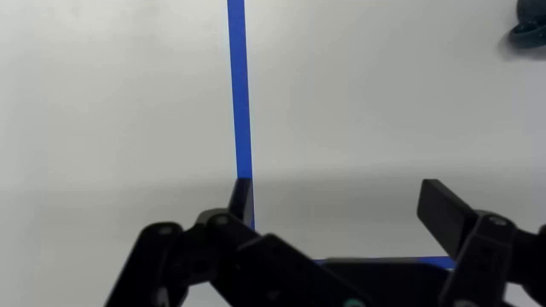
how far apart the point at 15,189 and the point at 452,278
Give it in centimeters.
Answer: 62.1
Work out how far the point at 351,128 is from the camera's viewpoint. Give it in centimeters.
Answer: 47.2
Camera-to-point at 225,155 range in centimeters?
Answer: 48.3
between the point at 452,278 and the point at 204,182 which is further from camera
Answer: point at 204,182
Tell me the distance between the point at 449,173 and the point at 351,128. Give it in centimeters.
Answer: 17.1
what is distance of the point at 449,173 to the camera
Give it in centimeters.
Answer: 48.8
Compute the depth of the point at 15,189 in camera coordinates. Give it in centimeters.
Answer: 49.8
